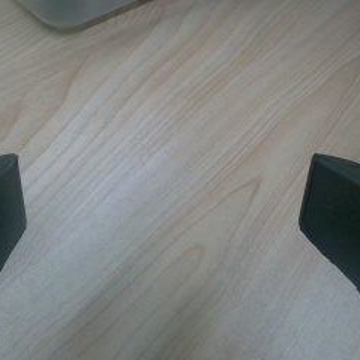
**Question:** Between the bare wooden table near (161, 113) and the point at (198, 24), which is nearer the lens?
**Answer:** The bare wooden table near (161, 113).

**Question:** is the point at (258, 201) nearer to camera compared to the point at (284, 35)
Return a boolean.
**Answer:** True

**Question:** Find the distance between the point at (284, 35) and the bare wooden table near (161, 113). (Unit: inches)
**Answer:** 4.9 inches.

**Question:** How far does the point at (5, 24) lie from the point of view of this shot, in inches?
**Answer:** 8.5 inches.

